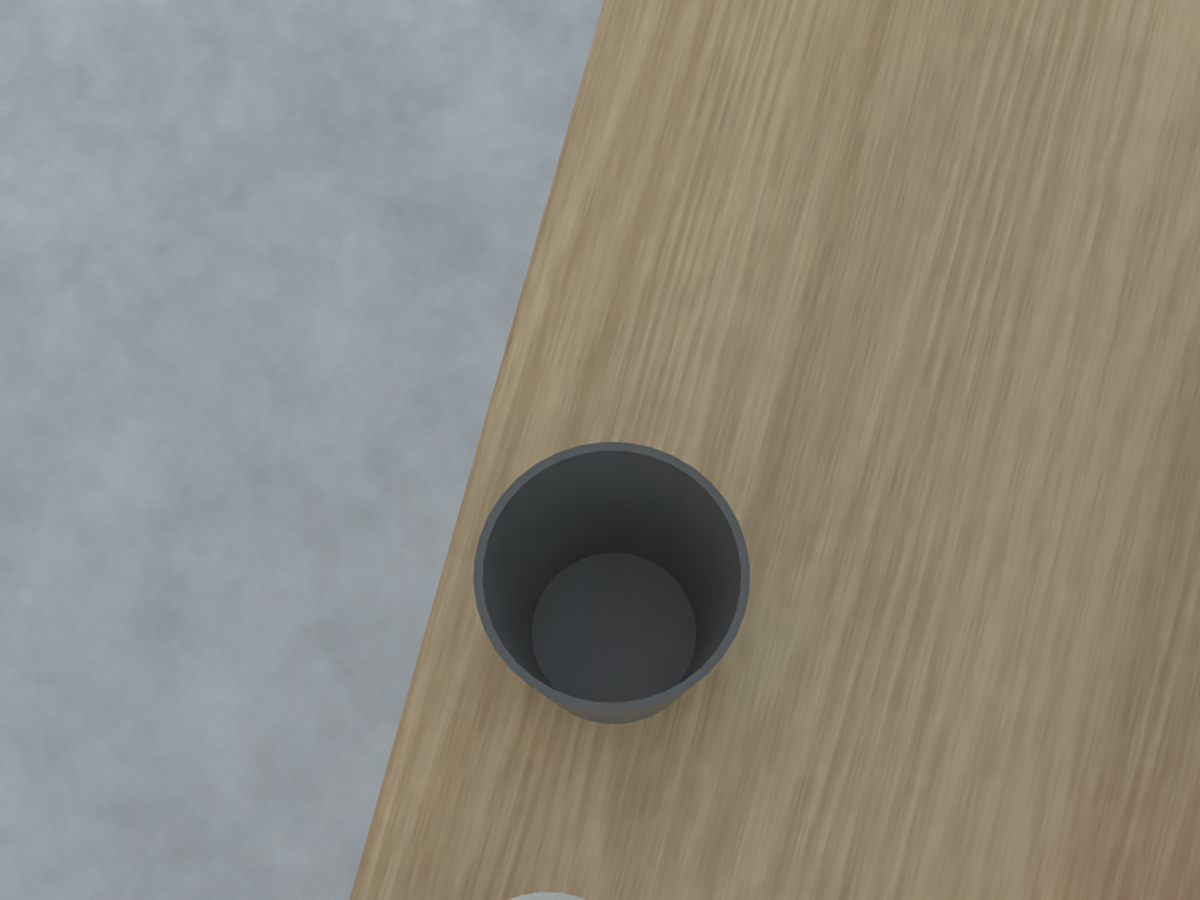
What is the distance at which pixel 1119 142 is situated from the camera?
1.403m

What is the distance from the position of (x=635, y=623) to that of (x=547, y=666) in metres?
0.035

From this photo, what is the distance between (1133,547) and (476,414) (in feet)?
2.757

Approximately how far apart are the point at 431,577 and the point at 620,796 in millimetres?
802

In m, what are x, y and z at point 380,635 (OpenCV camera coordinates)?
(-0.122, 0.103, 2.129)

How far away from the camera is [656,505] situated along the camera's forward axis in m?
1.313

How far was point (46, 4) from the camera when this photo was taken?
2.227 m

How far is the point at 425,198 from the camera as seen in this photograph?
2194 millimetres

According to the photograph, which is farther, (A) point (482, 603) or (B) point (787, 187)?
(B) point (787, 187)

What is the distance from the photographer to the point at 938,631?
1357 millimetres

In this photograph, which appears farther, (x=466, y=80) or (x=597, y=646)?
(x=466, y=80)

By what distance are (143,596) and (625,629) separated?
2.709ft

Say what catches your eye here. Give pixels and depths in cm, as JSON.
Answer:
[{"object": "cup", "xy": [611, 579], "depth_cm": 135.9}]

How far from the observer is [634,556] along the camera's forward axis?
1361 millimetres

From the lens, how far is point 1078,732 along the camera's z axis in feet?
4.419

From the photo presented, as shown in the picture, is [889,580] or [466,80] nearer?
[889,580]

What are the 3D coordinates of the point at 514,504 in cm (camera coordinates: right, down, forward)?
(-2.9, 1.8, 128.0)

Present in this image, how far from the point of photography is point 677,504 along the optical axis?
4.272 feet
